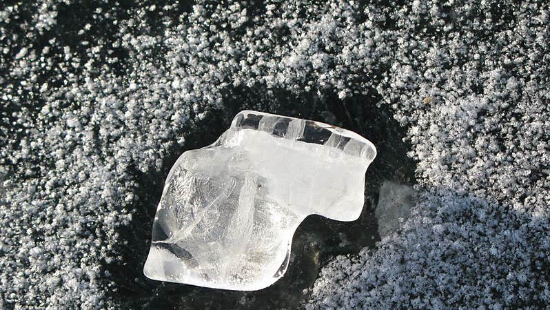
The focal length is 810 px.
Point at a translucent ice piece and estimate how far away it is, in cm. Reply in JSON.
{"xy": [253, 199], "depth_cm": 39.9}
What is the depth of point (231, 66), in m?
0.43
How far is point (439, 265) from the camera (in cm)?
40.6
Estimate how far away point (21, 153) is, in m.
0.43
